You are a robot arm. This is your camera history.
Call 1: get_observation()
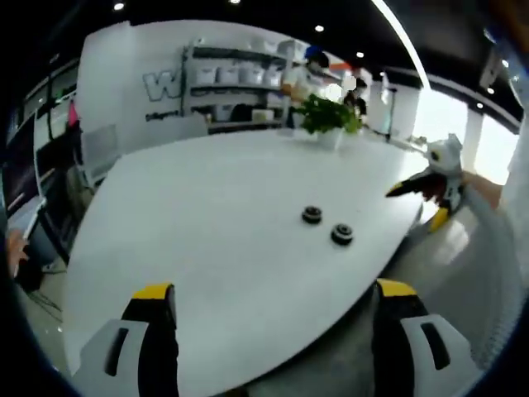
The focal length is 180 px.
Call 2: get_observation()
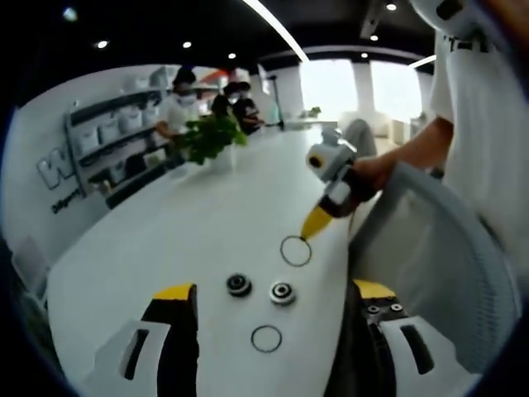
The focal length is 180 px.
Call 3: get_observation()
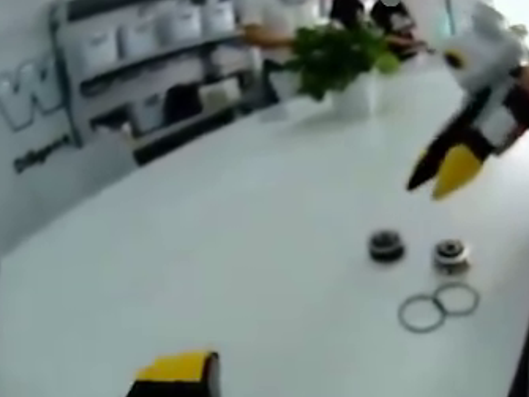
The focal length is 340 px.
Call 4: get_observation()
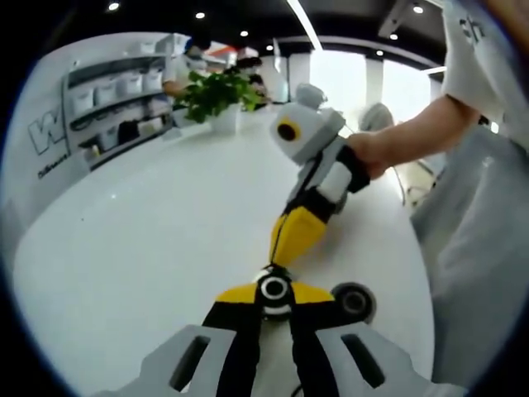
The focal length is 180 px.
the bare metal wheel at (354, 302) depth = 10.3 cm.
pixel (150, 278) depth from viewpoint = 14.0 cm.
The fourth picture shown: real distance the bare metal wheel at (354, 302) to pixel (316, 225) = 6.8 cm.
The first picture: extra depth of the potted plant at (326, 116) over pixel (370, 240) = 50.4 cm.
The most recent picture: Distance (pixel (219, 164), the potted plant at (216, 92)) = 39.1 cm.
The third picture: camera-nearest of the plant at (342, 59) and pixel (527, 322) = Pixel (527, 322).
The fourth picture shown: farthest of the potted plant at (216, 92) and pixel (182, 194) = The potted plant at (216, 92).
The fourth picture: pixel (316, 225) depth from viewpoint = 13.1 cm.
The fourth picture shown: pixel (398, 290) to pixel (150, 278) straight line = 24.9 cm.
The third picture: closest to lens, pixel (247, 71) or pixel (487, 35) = Pixel (487, 35).
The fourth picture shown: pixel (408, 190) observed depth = 181.5 cm.
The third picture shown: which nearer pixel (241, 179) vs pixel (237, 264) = Pixel (237, 264).
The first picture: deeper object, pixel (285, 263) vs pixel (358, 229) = Pixel (358, 229).
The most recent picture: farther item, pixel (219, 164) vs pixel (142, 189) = Pixel (219, 164).
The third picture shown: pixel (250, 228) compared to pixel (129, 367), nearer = Pixel (129, 367).
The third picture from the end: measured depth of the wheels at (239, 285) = 26.4 cm.
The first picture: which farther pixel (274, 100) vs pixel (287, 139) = Pixel (274, 100).
